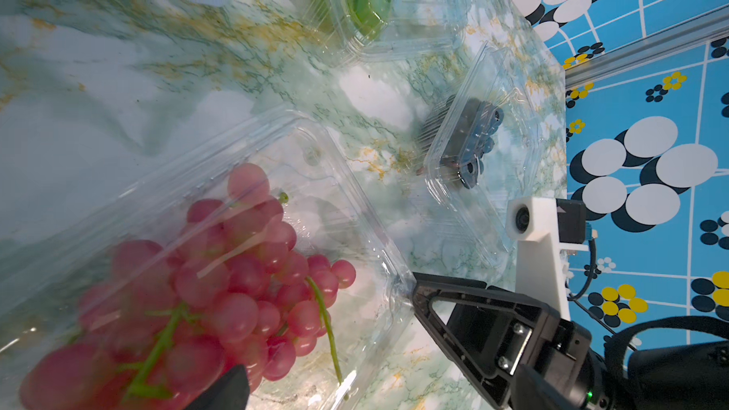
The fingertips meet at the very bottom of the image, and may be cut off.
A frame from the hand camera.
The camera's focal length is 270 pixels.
Which direction and how far sideways to align the fingertips with the container at x=84, y=293?
A) 133 millimetres right
B) 133 millimetres left
Answer: B) 133 millimetres left
depth of the container at x=84, y=293
A) 67 millimetres
B) 124 millimetres
Answer: B) 124 millimetres
